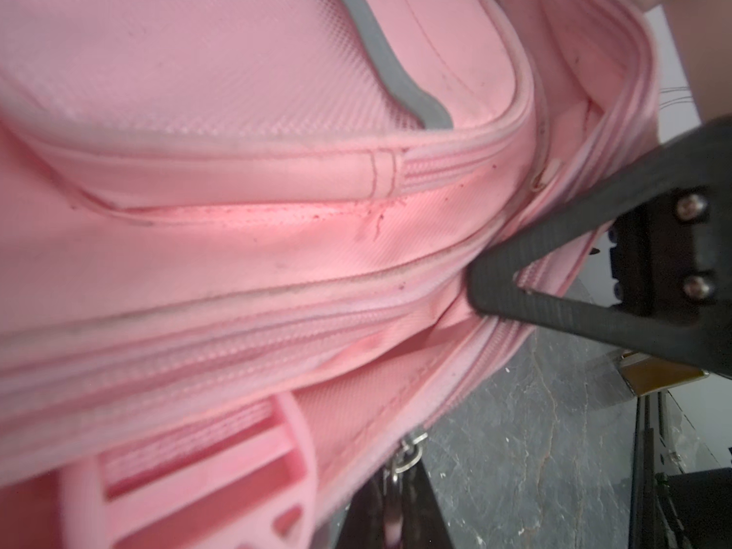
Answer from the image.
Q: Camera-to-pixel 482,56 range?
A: about 11.2 cm
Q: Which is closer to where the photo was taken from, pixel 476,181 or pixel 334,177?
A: pixel 334,177
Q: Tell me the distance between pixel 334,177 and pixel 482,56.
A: about 8.1 cm
